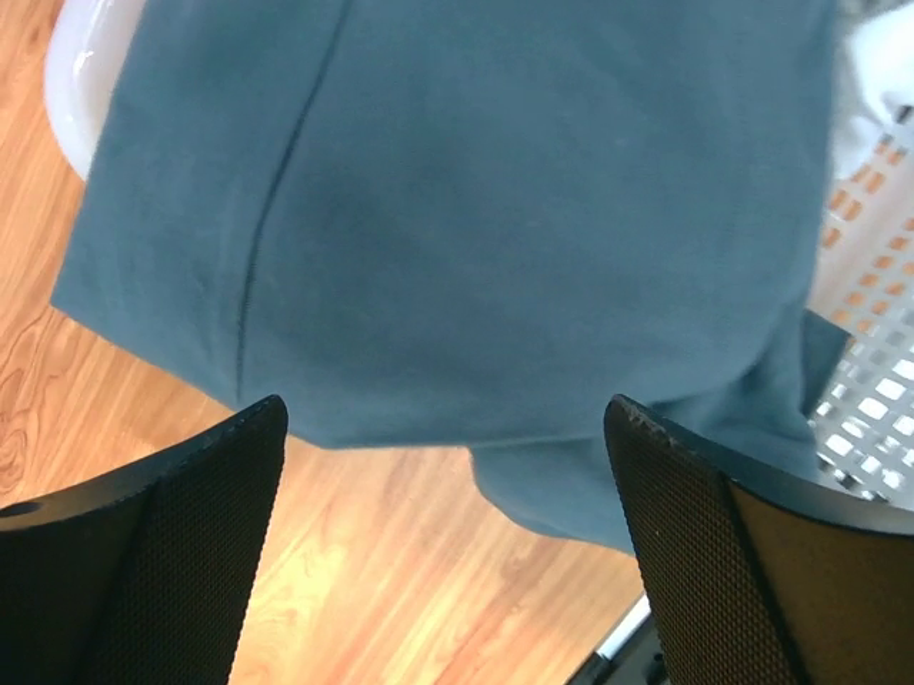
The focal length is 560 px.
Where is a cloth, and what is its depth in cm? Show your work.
Location: (449, 221)
Edges: (62, 272), (811, 272)
Size in the image = 811 - 62 = 749 px
Actual size ≈ 24.8 cm
Distance from the camera = focal length * actual size / size in the image = 560 * 24.8 / 749 = 18.5 cm
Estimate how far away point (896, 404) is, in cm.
25.9
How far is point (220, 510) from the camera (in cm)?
10.9
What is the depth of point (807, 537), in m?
0.068
